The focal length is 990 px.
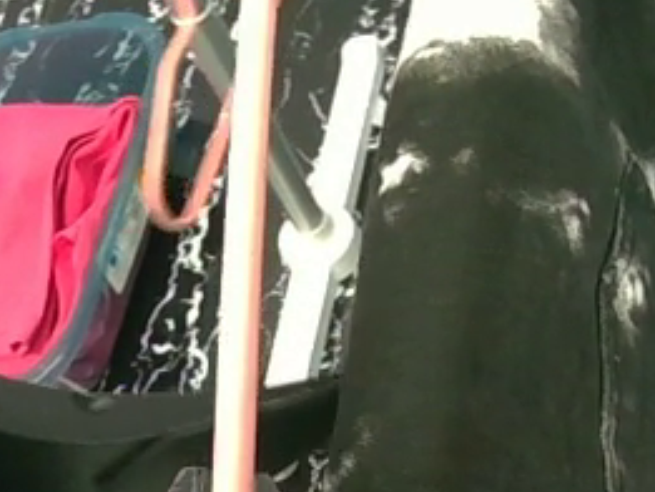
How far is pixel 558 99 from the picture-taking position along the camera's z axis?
0.257 meters

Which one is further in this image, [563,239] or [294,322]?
[294,322]

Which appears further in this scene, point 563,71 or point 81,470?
point 563,71

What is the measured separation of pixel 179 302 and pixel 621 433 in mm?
556

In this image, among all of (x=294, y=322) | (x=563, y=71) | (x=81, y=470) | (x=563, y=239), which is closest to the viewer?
(x=81, y=470)

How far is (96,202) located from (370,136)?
0.711 ft

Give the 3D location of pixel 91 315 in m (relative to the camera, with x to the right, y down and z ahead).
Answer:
(-0.169, 0.049, 0.690)

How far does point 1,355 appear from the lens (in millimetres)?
726

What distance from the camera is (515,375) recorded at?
0.211 meters

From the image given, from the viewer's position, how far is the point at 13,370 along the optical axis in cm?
71.0

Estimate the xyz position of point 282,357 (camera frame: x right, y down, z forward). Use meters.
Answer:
(-0.032, 0.078, 0.682)

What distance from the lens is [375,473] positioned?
192 mm

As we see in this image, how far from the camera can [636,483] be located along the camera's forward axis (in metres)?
0.245

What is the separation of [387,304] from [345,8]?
0.693 metres

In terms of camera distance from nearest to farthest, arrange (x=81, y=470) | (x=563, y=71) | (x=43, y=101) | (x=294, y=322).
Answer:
(x=81, y=470) → (x=563, y=71) → (x=294, y=322) → (x=43, y=101)

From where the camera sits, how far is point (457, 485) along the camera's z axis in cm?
19.0

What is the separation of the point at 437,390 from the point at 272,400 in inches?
1.87

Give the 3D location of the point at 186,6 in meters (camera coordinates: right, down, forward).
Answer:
(-0.074, -0.123, 0.522)

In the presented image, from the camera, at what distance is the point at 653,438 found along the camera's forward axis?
262 mm

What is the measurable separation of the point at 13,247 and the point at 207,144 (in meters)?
0.184

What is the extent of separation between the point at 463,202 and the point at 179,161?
641mm

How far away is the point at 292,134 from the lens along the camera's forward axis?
819 millimetres

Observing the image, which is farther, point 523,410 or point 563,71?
point 563,71
